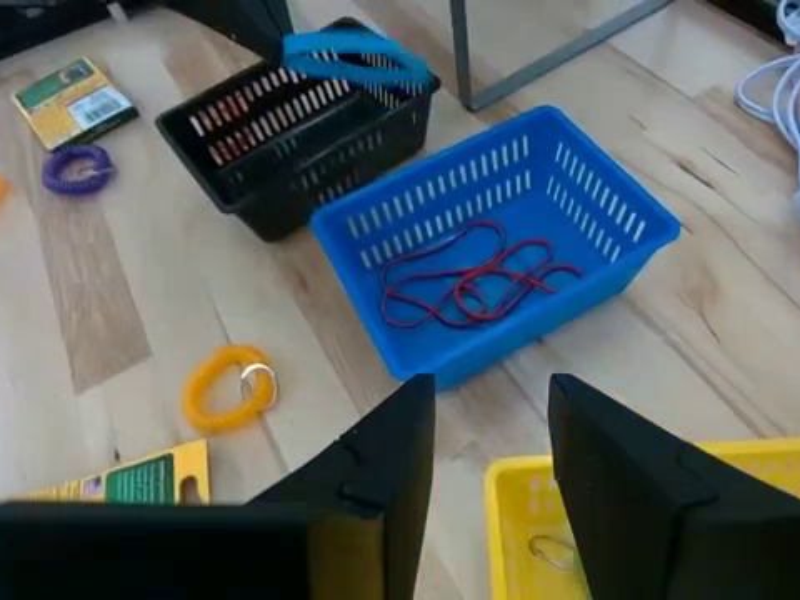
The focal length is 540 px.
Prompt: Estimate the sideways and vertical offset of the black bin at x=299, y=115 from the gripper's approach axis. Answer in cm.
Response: You'd move 11.6 cm left and 4.5 cm up.

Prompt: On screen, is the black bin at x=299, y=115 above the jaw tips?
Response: Yes.

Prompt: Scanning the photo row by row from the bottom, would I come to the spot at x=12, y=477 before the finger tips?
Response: Yes.

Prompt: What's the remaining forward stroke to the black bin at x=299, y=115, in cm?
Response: 32.7 cm along the approach axis.

